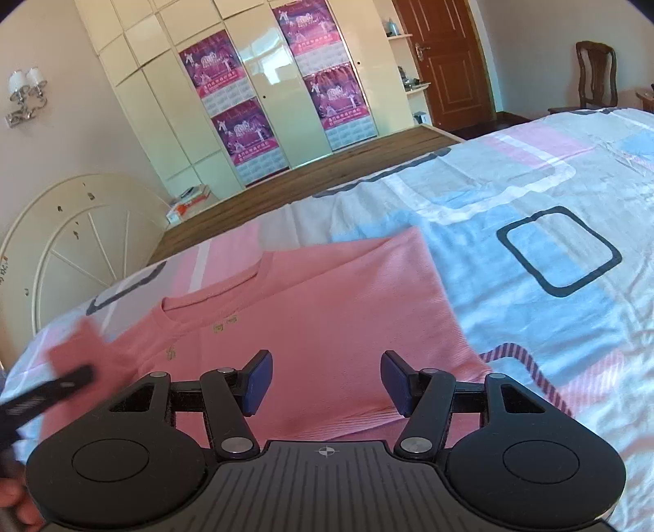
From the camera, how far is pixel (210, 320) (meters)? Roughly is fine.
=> Maybe 0.35 m.
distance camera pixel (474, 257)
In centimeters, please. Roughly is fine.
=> Its depth is about 27 cm.
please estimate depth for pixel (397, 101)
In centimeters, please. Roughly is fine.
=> I'd say 218 cm.
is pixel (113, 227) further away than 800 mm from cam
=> yes
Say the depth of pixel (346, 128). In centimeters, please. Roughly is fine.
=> Pixel (346, 128) sits about 226 cm away.
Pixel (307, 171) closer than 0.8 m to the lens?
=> no
